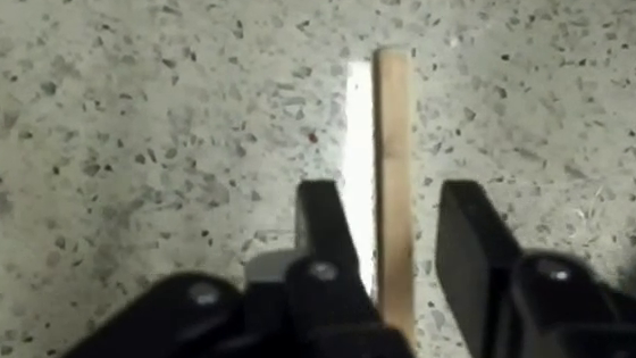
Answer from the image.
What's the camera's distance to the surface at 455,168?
25.3cm
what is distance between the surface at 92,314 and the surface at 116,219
2.5cm
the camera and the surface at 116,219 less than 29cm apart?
Yes
